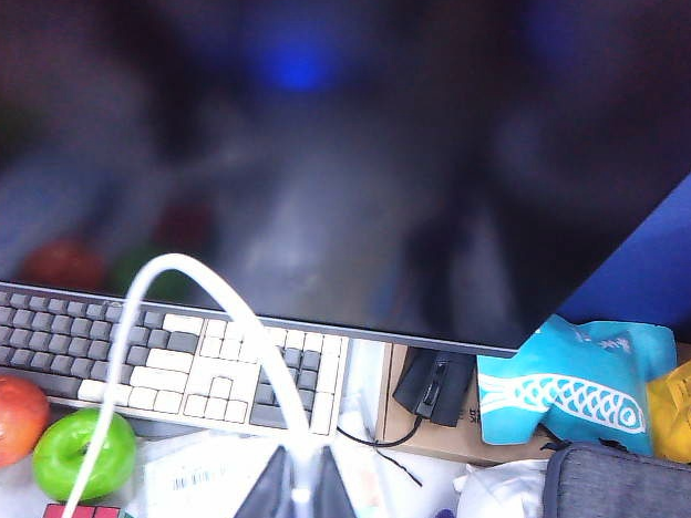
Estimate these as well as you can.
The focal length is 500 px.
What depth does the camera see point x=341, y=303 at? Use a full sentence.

From where the picture was taken, point x=341, y=303 is about 35.2 cm away.

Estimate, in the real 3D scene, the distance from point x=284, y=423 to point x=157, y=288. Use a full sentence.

Going straight from point x=284, y=423 to point x=157, y=288 covers 19.4 cm.

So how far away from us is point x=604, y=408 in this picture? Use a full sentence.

From where the picture was taken, point x=604, y=408 is about 48.9 cm away.

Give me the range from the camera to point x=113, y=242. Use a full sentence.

Point x=113, y=242 lies at roughly 31.3 cm from the camera.

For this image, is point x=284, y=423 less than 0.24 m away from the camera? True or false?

False.

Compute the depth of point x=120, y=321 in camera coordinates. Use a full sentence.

Relative to the camera, point x=120, y=321 sits at a depth of 51.1 cm.

